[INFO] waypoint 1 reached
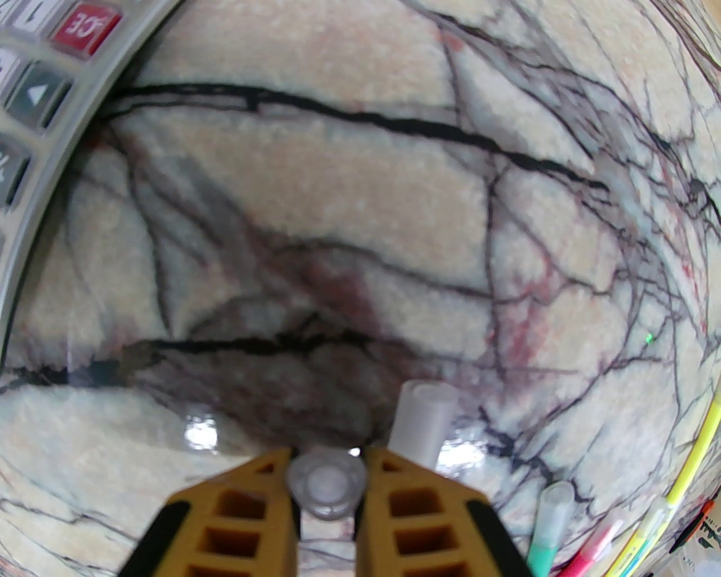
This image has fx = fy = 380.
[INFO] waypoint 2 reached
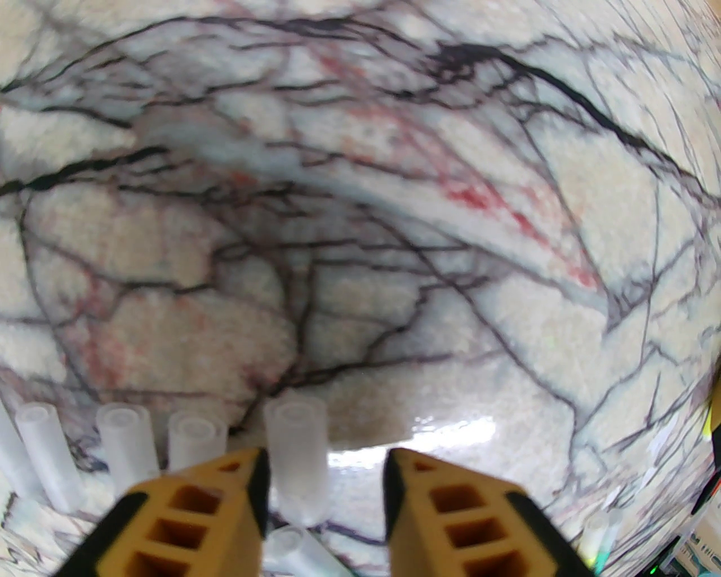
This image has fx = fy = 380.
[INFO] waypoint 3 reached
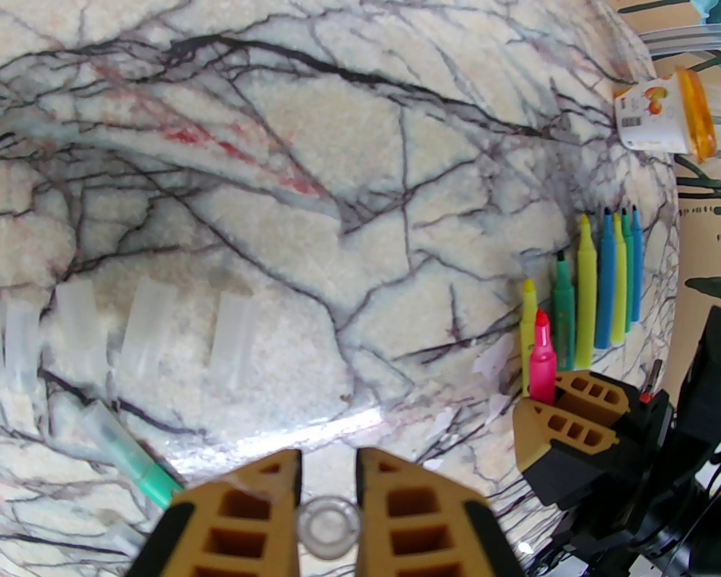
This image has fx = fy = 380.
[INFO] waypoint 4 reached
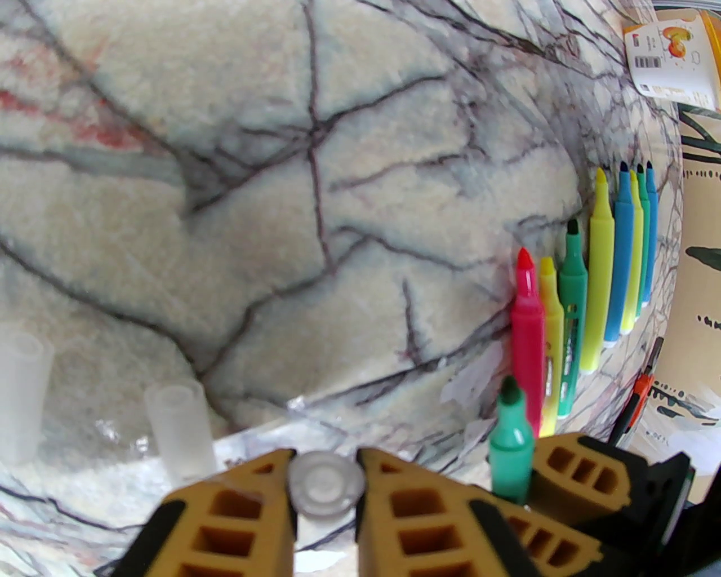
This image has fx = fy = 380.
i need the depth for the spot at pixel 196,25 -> 69 millimeters
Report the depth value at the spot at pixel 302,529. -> 122 millimeters
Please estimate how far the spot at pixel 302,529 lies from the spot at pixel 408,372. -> 77 millimeters
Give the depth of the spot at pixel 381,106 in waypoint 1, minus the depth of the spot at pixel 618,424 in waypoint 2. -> -33 millimeters
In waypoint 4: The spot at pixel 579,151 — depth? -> 147 millimeters
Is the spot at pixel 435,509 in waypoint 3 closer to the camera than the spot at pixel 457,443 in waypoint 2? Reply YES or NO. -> YES
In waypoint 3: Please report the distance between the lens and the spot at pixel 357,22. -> 148 millimeters
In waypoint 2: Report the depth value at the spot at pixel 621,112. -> 93 millimeters
